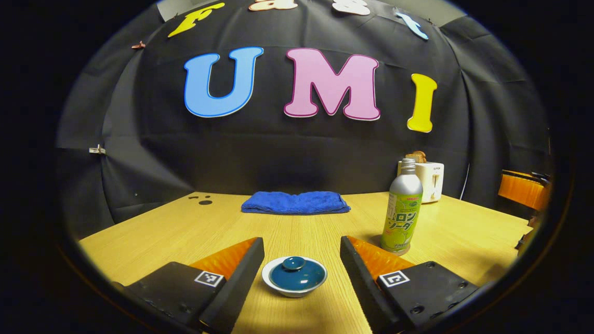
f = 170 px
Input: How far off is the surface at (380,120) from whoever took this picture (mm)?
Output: It's 581 mm away.
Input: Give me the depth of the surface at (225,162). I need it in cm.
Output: Depth: 62.7 cm.
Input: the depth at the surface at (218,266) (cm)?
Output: Estimated at 8.8 cm.
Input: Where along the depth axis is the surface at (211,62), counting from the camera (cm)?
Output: Roughly 47.0 cm.
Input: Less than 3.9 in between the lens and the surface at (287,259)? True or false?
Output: False.
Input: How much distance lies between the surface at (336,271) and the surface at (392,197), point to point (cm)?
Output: roughly 17.0 cm
